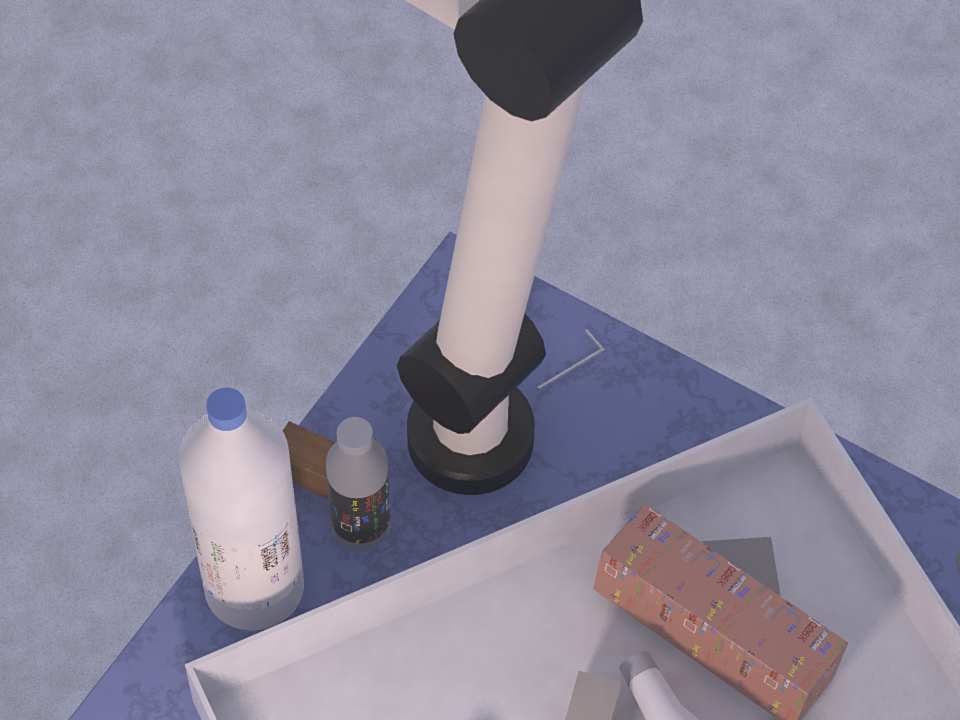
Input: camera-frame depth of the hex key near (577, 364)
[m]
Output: 2.23
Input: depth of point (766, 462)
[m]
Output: 2.18
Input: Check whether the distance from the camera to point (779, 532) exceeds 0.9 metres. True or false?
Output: True
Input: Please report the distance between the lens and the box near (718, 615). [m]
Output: 2.01
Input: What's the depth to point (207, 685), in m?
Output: 2.03
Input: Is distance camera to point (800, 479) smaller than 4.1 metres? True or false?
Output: True
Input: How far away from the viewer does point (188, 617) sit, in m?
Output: 2.09
